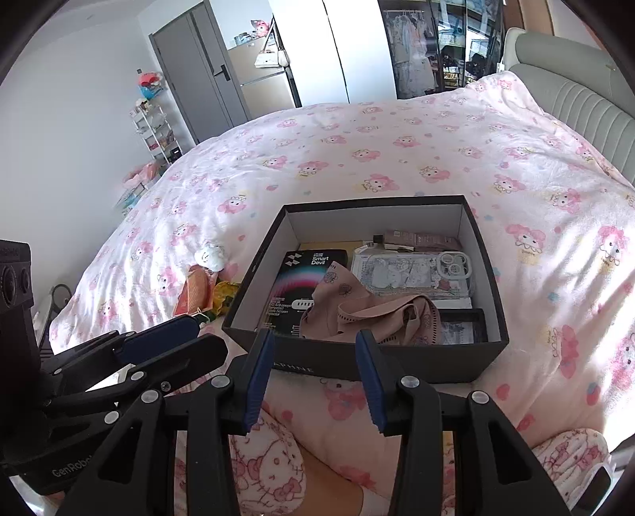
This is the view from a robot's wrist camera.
Q: Would you say the black Smart Devil pack at (306,282) sits under 6 inches away from the camera? Answer in JSON.
A: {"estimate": false}
Q: Which of the shelf rack at (157,131) and the brown tube at (421,239) is at the greater distance from the camera? Answer in JSON.
A: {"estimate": "shelf rack"}
Q: Can you measure the pink patterned blanket at (397,139) to the black box at (488,278)? Report lengths in inches. A rough figure will do. Answer in JSON.
A: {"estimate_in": 25}
Q: What distance separates the orange comb pack at (195,292) from the brown tube at (421,239)? Report lengths in inches. A rough figure will do. Answer in JSON.
A: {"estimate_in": 16}
Q: Need depth of the small white plush at (210,254) from the camera. Report lengths in inches. A rough figure will do. Answer in JSON.
A: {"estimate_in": 18}
